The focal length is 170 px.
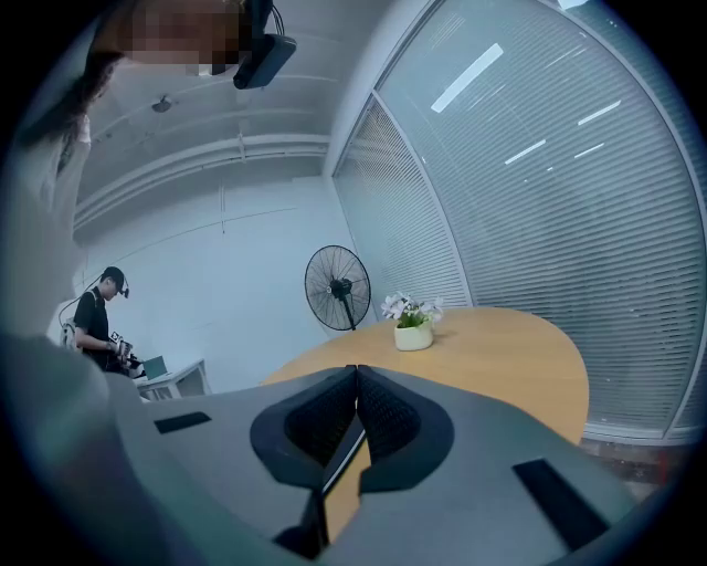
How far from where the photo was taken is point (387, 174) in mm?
1081

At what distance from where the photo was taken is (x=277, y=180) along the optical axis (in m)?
1.84

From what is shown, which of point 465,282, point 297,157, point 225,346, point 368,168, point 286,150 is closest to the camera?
point 465,282

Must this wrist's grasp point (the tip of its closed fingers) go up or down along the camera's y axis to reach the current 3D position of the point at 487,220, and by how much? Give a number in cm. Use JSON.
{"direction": "up", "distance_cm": 33.7}

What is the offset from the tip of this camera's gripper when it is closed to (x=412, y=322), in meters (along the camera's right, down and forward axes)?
(0.182, 0.069, 0.393)

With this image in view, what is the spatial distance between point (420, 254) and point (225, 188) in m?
2.35

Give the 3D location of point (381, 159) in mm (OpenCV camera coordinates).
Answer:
(189, -923, 1076)

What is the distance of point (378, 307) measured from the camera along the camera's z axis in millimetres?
1688

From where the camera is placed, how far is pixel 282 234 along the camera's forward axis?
175.5 cm

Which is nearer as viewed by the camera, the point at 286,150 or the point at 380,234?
the point at 380,234

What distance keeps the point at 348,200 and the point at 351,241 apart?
44.5 cm

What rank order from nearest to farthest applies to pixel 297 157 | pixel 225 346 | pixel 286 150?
pixel 225 346 → pixel 286 150 → pixel 297 157

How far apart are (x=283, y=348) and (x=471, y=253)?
178.0 cm

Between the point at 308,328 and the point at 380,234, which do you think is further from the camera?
the point at 308,328

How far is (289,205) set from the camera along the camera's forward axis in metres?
1.84

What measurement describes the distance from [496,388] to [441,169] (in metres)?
0.96

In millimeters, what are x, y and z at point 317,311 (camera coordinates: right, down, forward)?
(-356, 257, 1499)

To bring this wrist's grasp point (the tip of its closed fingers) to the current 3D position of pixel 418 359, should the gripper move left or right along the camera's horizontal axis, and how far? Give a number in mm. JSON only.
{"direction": "right", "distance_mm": 183}

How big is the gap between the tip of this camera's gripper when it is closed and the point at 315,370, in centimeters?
53.8

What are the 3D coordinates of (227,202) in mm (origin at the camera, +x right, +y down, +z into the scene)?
(-1554, -967, 1597)

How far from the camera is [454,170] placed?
0.67 m

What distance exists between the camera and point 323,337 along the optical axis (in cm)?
172.5

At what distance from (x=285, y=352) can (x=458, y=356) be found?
5.438 ft

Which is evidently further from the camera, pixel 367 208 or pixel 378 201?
pixel 367 208

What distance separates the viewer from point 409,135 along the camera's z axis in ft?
2.63

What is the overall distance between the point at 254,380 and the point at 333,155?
8.640ft

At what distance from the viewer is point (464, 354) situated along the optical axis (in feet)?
1.23
